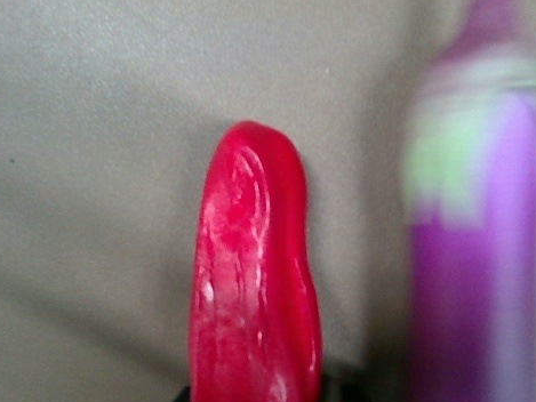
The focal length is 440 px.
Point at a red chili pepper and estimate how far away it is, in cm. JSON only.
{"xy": [254, 315], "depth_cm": 11.4}
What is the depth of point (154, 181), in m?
0.139
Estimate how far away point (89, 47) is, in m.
0.132
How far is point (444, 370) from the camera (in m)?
0.134
